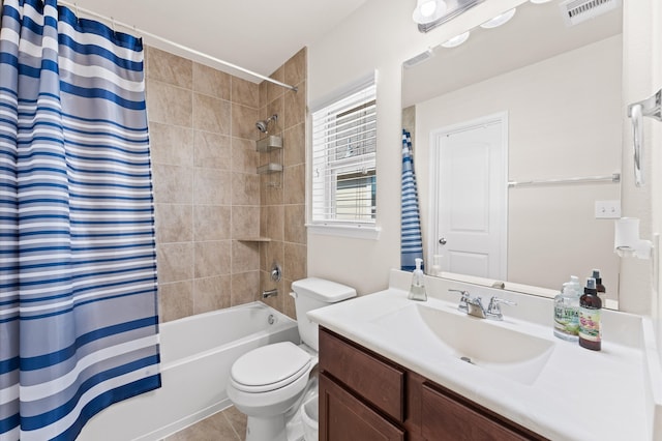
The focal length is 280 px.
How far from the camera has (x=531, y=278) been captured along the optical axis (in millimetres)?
979

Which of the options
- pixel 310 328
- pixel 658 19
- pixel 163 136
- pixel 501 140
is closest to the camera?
pixel 658 19

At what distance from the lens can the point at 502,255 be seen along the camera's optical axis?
1046 millimetres

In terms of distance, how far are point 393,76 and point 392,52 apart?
12cm

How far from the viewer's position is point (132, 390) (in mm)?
1519

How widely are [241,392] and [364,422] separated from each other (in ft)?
2.28

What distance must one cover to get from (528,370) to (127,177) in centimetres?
196

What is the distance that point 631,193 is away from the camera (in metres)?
0.79

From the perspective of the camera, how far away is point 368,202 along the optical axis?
5.12 feet

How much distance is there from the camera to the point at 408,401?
754 mm

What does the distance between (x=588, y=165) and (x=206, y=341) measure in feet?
8.18

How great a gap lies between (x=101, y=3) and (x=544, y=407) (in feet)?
8.43

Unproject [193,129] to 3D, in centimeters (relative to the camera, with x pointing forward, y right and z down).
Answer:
(220, -109, -72)

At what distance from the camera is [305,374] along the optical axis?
4.72 feet

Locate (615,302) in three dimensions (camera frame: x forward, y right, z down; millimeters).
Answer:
(822, 843, 243)

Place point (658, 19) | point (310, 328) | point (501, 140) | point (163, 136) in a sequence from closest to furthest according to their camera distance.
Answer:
point (658, 19), point (501, 140), point (310, 328), point (163, 136)

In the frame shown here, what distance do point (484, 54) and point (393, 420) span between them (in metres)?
1.34

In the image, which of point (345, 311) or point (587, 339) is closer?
point (587, 339)

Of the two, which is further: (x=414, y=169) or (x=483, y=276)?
(x=414, y=169)

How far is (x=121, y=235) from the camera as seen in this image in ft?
4.96

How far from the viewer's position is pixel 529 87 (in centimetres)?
98

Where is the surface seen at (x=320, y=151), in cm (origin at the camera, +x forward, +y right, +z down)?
(192, -7, -47)

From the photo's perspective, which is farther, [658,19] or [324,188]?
[324,188]
